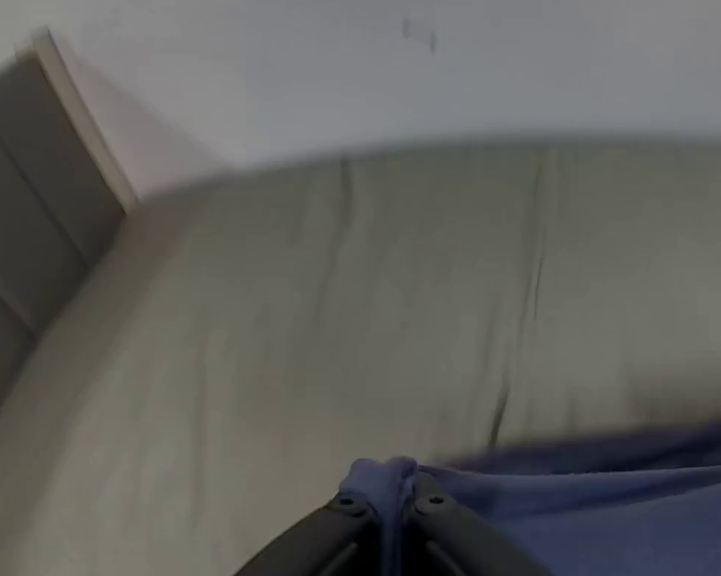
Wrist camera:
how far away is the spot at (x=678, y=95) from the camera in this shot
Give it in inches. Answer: 17.6 inches
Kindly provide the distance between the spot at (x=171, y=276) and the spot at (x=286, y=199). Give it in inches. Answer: 6.7 inches
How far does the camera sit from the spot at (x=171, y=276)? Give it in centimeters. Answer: 47.1 centimeters
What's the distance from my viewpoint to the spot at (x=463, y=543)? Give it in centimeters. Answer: 7.0 centimeters
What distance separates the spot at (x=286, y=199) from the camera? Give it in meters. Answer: 0.521 meters
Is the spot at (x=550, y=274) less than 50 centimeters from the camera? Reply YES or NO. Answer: YES
